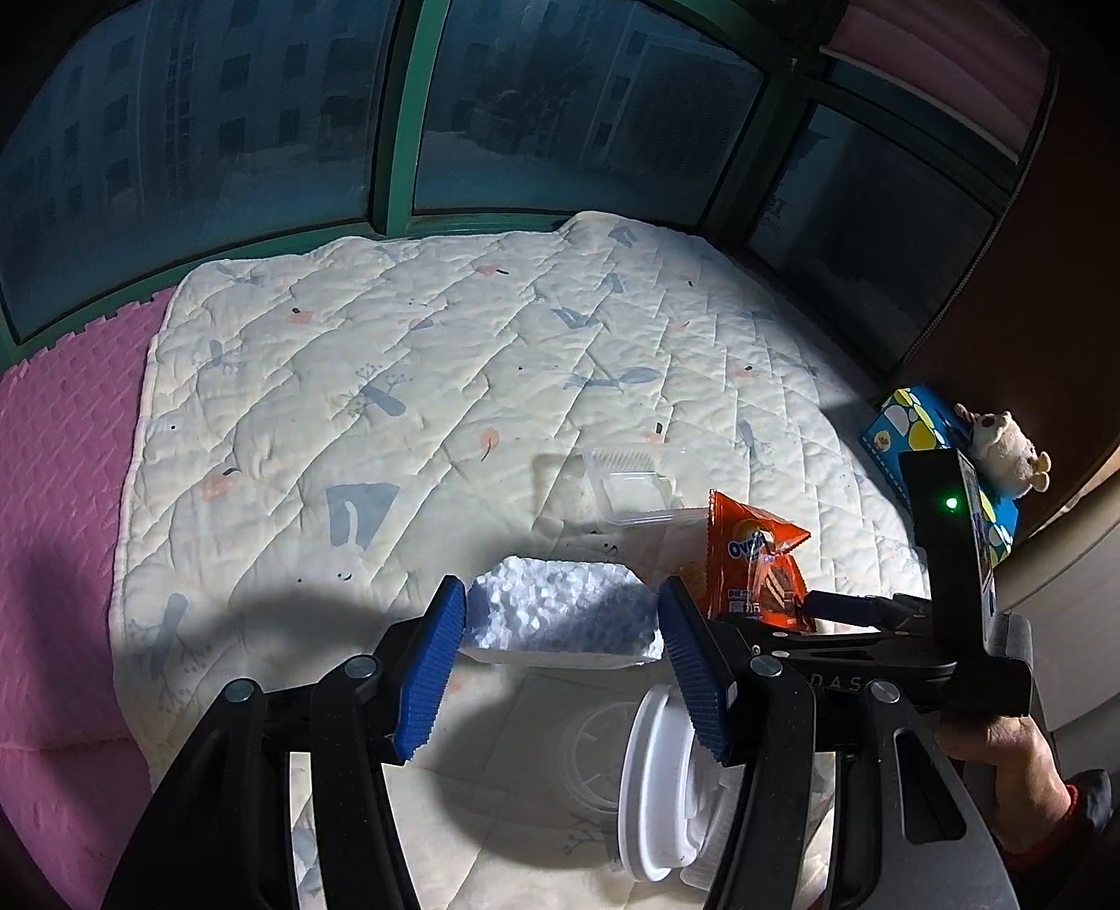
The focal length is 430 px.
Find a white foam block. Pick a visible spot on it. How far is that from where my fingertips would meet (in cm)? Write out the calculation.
Where the fingertips would meet: pixel (557, 588), depth ~ 13.1 cm
White foam block: pixel (526, 605), depth ~ 12.0 cm
Forward = object depth - fingertip depth = 12.0 - 13.1 = -1.1 cm
Right of the fingertips ~ -0.9 cm
Down from the fingertips ~ 0.2 cm
Distance = sqrt(forward**2 + right**2 + down**2) = sqrt((-1.1)**2 + (-0.9)**2 + 0.2**2) = 1.4 cm
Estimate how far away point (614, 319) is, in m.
0.418
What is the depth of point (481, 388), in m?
0.311
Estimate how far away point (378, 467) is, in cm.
24.7
